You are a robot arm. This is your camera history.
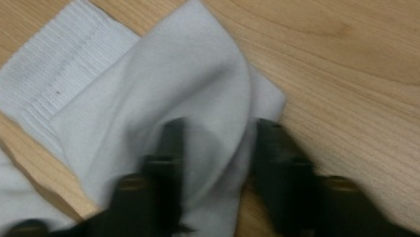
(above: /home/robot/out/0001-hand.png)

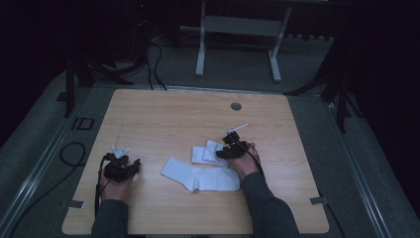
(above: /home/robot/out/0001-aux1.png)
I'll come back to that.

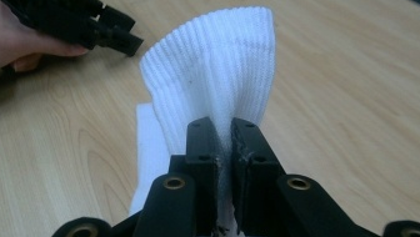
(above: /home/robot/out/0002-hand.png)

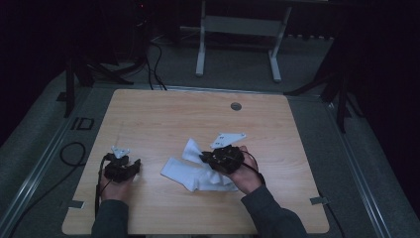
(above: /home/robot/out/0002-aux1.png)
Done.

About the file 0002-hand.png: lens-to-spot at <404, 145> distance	27.0 centimetres
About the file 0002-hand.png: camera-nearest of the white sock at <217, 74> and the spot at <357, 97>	the white sock at <217, 74>
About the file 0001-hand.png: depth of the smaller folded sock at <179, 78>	9.8 centimetres
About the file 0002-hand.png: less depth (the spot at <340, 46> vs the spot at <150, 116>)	the spot at <150, 116>
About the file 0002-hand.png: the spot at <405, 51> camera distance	34.9 centimetres
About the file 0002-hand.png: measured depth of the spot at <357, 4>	40.5 centimetres
